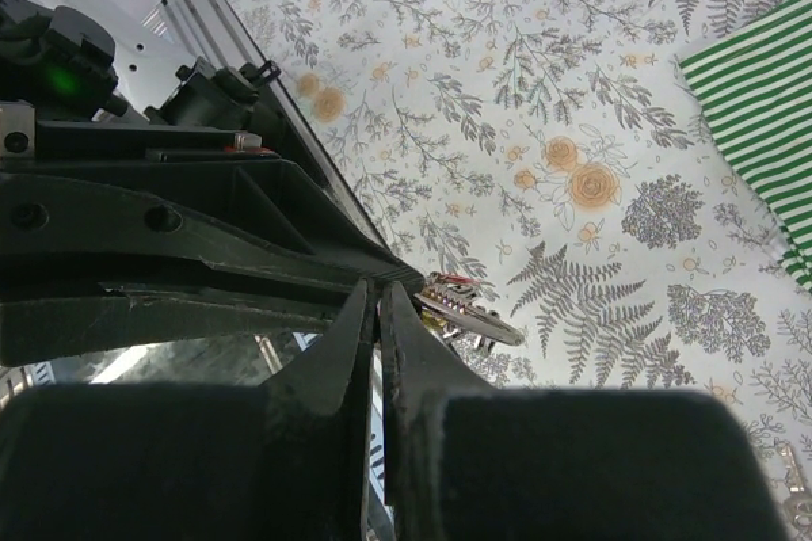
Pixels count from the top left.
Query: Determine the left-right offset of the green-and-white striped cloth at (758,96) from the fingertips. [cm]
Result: right 28.7
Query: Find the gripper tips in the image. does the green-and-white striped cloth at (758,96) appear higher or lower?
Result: higher
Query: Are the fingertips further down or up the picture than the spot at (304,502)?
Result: up
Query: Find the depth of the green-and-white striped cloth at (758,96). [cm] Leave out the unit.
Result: 40.2
